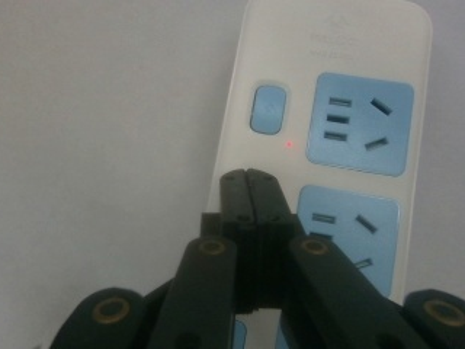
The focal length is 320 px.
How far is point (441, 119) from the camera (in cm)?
13.9
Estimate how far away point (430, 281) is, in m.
0.132
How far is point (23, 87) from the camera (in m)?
0.153
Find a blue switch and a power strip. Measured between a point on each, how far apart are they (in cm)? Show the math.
Blue switch: pixel (271, 96), depth ≈ 11.6 cm
Power strip: pixel (323, 124), depth ≈ 11.3 cm
Gap across the image ≈ 2.1 cm
Depth gap = 11.6 - 11.3 = 0.3 cm
Total distance = √(gap across the image² + depth gap²) = √(2.1² + 0.3²) = 2.1 cm
